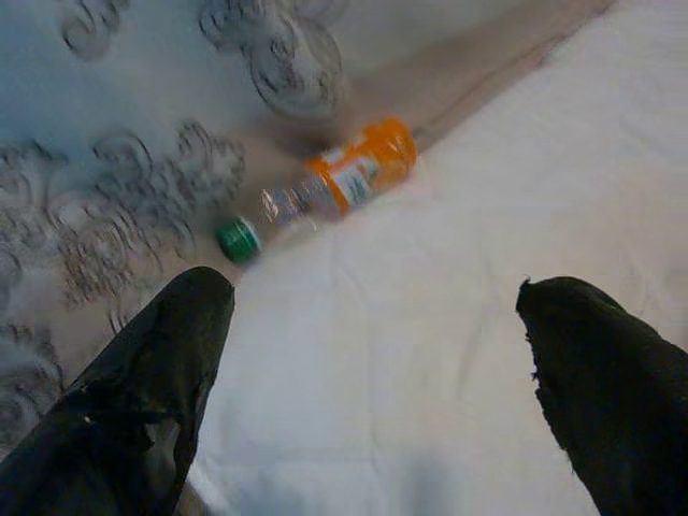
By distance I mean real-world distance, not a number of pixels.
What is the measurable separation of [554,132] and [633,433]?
0.421m

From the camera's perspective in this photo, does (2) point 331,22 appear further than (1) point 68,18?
Yes

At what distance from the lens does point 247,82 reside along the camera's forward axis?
0.293 meters

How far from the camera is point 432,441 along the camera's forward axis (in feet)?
0.812

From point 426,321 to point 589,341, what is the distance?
0.708 feet

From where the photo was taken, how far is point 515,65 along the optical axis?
1.679 ft

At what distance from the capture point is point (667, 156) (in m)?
0.402

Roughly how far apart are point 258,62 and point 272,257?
137mm

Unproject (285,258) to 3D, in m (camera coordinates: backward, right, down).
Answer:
(-0.329, -0.044, 0.003)

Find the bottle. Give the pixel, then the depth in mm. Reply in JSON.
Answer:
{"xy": [323, 190], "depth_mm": 348}

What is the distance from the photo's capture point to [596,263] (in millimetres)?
317

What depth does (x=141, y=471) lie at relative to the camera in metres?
0.061

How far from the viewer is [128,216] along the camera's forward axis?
0.882 ft

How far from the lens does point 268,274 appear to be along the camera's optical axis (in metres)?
0.320

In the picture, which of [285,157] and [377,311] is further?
[285,157]

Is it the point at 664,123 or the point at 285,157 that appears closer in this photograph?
the point at 285,157

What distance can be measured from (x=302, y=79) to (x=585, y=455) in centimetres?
30.1

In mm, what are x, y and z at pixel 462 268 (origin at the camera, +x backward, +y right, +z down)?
(-317, 87, 10)
